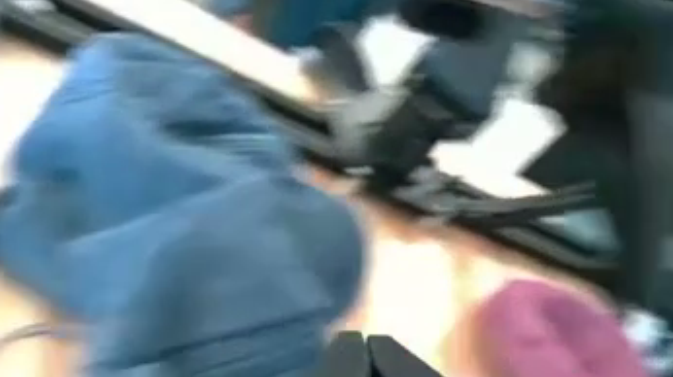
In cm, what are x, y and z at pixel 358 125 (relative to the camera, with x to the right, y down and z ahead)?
(2.2, -6.1, 63.5)

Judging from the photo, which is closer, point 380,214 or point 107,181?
point 107,181

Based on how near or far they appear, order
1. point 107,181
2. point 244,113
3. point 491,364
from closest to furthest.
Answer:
point 107,181 → point 244,113 → point 491,364

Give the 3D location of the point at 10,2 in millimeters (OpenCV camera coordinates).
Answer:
(-227, -129, 446)

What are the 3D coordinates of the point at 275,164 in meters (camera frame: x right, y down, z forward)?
(-0.038, -0.014, 0.392)

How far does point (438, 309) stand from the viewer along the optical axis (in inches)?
21.36

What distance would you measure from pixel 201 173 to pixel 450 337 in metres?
0.292

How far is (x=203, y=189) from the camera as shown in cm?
31.9

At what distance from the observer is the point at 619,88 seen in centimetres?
17.9

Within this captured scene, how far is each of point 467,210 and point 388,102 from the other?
5.61 inches

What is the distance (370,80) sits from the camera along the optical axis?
69.3 cm

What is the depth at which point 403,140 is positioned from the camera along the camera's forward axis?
600 millimetres

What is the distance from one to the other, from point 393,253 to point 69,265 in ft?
1.045

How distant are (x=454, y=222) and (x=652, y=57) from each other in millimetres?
516

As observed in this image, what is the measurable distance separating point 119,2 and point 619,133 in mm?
484

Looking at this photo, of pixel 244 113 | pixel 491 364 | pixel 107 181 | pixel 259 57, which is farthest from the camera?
pixel 259 57

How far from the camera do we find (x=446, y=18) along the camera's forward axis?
203mm

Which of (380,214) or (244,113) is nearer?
(244,113)

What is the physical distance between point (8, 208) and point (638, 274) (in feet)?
0.920

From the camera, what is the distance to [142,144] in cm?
31.6

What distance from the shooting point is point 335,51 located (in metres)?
0.726

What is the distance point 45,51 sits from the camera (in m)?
0.458
